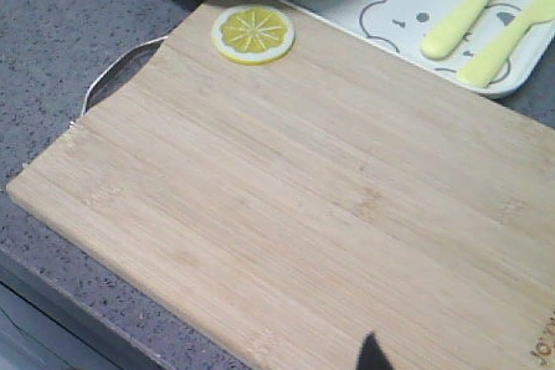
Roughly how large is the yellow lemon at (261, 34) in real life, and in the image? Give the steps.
Physical size ≈ 5.8 cm
Edge pixels: (211, 34), (293, 34)
Apparent size = 293 - 211 = 82 px
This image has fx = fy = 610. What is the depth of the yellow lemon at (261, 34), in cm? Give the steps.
Depth = focal length · physical size / apparent size = 610 · 5.8 / 82 = 43.1 cm
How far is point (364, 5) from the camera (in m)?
0.471
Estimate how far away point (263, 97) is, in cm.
41.0
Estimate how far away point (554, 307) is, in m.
0.333
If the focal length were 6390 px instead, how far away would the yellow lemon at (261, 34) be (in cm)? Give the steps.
Depth = focal length · physical size / apparent size = 6390 · 5.8 / 82 = 452.0 cm
